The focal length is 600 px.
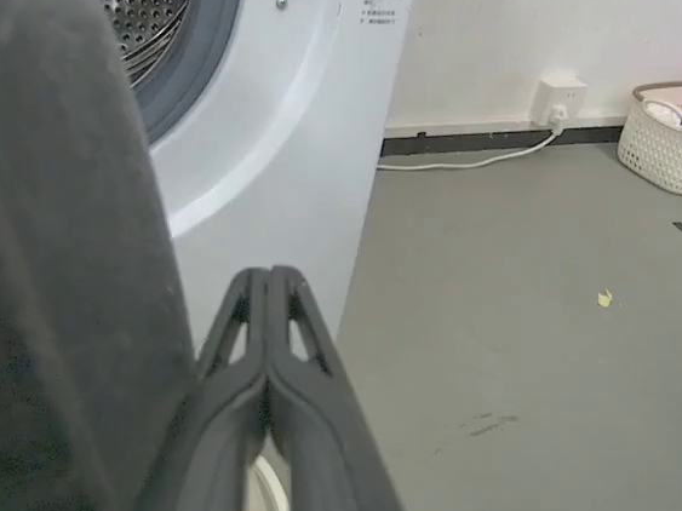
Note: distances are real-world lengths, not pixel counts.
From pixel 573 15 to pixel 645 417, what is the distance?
30.04 inches

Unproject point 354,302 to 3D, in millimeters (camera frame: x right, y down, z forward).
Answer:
(16, 69, 863)

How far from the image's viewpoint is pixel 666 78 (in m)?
1.34

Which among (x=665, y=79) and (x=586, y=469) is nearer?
(x=586, y=469)

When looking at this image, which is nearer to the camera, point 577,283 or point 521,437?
point 521,437

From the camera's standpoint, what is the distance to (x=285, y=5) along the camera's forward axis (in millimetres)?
432

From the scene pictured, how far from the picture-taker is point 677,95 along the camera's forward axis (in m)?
1.30

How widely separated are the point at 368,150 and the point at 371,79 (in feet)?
0.22

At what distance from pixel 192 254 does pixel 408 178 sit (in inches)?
27.75

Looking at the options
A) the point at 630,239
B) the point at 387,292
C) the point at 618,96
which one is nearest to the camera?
the point at 387,292

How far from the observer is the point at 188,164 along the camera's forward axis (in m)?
0.48

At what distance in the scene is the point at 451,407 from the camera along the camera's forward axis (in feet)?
2.45

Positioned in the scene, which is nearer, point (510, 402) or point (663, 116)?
point (510, 402)

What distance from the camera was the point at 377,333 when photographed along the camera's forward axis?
2.705 feet

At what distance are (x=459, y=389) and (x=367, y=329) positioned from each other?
0.471ft

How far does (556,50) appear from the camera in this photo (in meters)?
1.19

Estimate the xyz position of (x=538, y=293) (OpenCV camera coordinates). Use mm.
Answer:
(300, 60, 944)

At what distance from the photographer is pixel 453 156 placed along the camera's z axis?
125.0 cm

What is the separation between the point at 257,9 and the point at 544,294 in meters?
0.68

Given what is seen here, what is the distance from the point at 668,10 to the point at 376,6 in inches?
41.38

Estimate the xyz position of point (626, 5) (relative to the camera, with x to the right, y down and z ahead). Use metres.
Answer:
(0.550, -0.485, 1.182)

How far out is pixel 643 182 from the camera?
1.28 meters

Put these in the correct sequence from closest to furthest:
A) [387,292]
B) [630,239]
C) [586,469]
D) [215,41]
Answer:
[215,41]
[586,469]
[387,292]
[630,239]
